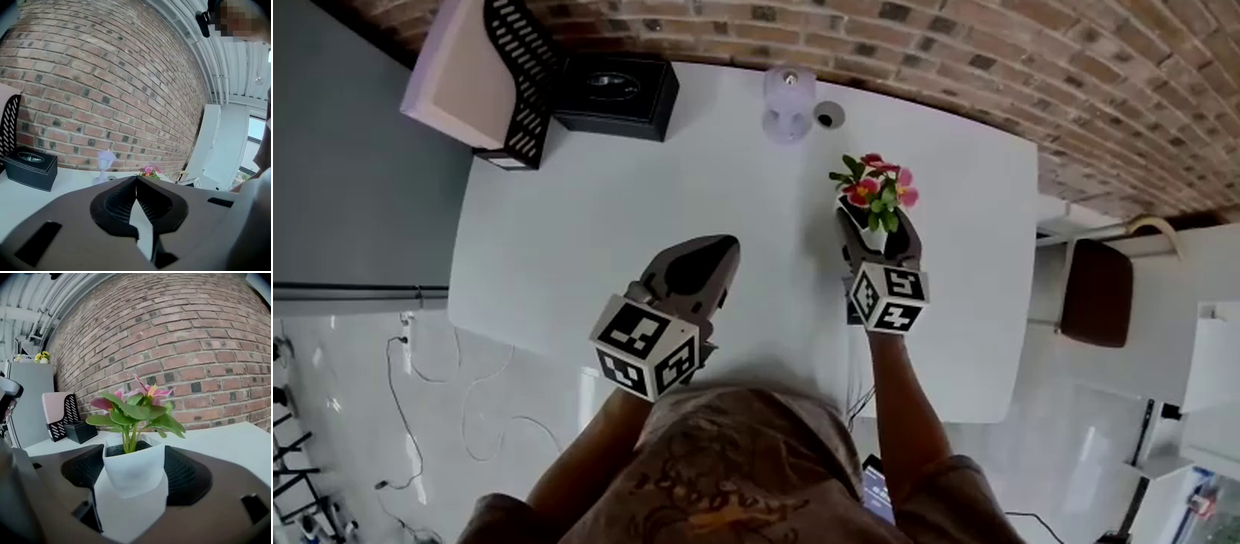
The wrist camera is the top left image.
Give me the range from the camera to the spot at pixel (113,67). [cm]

35.1 cm

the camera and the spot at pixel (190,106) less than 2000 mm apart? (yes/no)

Yes

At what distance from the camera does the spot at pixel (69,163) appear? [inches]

13.7 in

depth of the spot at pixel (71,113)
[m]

0.310 m

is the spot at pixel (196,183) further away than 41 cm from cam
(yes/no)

No

